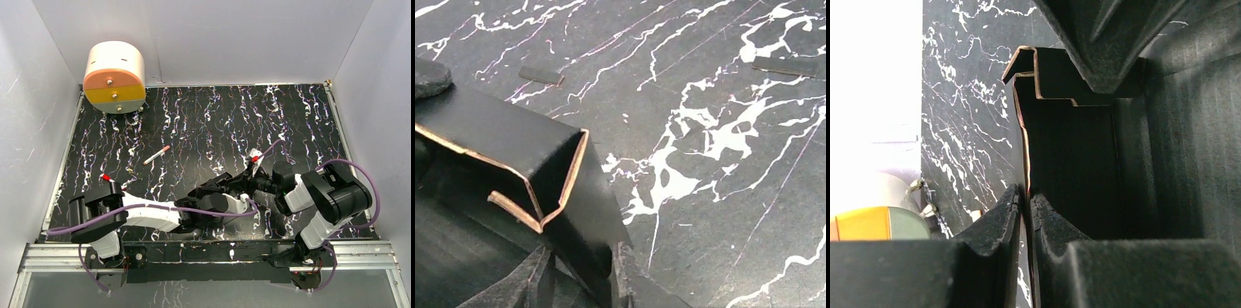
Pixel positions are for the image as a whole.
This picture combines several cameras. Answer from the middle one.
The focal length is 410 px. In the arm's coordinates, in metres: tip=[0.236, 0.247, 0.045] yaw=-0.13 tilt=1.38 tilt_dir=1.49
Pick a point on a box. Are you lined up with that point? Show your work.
Box: pixel (513, 139)
Spot straight below the gripper: (581, 253)
Offset right in the image ≈ -0.005 m
Offset up in the image ≈ 0.017 m
Image right, in the arm's axes = (cos(yaw), sin(yaw)) = (cos(-0.13), sin(-0.13)) = (0.992, -0.130)
Image up, in the arm's axes = (-sin(yaw), cos(yaw)) = (0.130, 0.992)
Move = offset right × image right + offset up × image up = -0.005 × (0.992, -0.130) + 0.017 × (0.130, 0.992) = (-0.003, 0.018) m
Goal = tip + move = (0.236, 0.247) + (-0.003, 0.018) = (0.233, 0.265) m
Distance to move = √((-0.003)² + 0.018²) = 0.018 m
Lined up (within 0.02 m)? 0.018 < 0.02, so yes
